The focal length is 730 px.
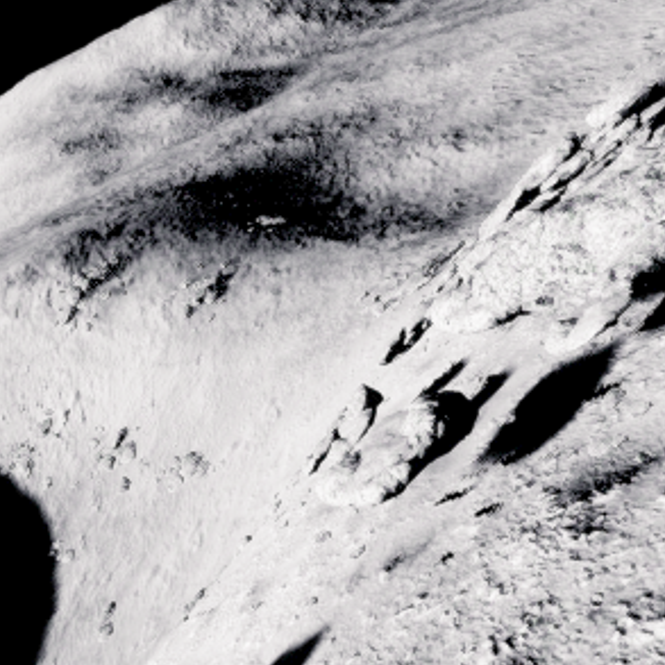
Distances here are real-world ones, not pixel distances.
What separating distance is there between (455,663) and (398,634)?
2.12ft

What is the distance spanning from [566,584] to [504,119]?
242ft

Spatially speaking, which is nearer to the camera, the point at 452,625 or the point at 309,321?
the point at 452,625

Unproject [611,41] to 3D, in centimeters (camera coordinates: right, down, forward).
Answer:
(2741, -2817, 7399)

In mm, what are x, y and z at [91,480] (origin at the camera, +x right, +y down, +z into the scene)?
(-17312, 10758, 51577)

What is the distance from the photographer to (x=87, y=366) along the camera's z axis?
59.8 m

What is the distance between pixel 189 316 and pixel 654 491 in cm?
5653

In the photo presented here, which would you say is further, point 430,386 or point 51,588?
point 51,588

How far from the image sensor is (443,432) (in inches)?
145

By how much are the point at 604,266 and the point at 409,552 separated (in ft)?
6.64

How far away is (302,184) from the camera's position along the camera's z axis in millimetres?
76712

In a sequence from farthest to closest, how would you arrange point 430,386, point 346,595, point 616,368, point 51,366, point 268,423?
point 51,366, point 268,423, point 430,386, point 346,595, point 616,368

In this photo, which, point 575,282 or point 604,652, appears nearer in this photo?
point 604,652

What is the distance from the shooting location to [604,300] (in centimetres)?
368

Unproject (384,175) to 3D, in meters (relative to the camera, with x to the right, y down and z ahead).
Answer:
(5.07, -14.90, 72.09)

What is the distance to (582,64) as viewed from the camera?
73159mm

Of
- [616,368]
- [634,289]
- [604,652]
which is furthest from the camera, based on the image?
[616,368]

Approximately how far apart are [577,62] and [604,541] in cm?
8027

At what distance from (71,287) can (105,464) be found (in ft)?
66.0

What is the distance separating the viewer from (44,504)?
5239 cm

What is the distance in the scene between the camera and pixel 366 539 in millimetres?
4975

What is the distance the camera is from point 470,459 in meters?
4.61

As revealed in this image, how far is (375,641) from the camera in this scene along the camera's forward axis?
3.37 metres
